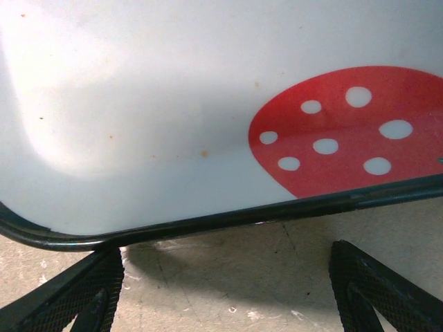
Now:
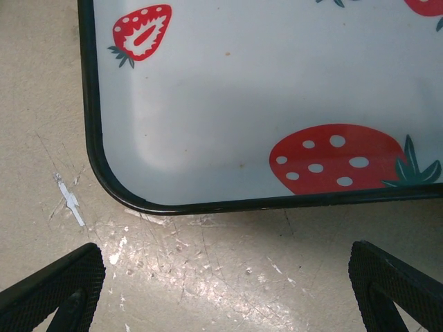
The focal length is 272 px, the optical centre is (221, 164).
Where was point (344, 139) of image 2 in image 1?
[369, 92]
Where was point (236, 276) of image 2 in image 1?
[215, 315]
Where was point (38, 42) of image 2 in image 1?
out of view
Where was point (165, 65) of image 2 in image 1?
out of view
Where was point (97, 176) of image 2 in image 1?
out of view
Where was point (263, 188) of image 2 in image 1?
[242, 187]
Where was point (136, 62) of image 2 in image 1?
out of view
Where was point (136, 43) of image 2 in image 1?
out of view
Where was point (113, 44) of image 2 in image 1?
out of view
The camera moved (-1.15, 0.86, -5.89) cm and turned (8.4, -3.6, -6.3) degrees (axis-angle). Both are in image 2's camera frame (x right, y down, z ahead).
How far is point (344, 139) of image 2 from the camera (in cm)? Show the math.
In image 1: (369, 92)
Lens distortion: small
With the camera's turn undone = (369, 92) rotated by (-8.4, 3.6, 6.3) degrees = (393, 149)
Shift in x = 393 − 344 = 49 px
Pixels from centre = 393 − 221 = 172 px
Depth = (focal length × move right − pixels from centre × move ahead) ÷ shift = (272 × (-1.15) − 172 × (-5.89)) ÷ 49 = (-312.8 − (-1013.08)) ÷ 49 = 700.28 ÷ 49 = 14.3 cm
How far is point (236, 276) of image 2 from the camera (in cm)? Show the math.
In image 1: (215, 315)
Lens distortion: small
With the camera's turn undone = (215, 315) rotated by (-8.4, 3.6, 6.3) degrees = (212, 371)
Shift in y = 371 − 276 = 95 px
Pixels from centre = 371 − 164 = 207 px
Depth = (focal length × move down − pixels from centre × move ahead) ÷ shift = (272 × 0.86 − 207 × (-5.89)) ÷ 95 = (233.92 − (-1219.23)) ÷ 95 = 1453.15 ÷ 95 = 15.3 cm
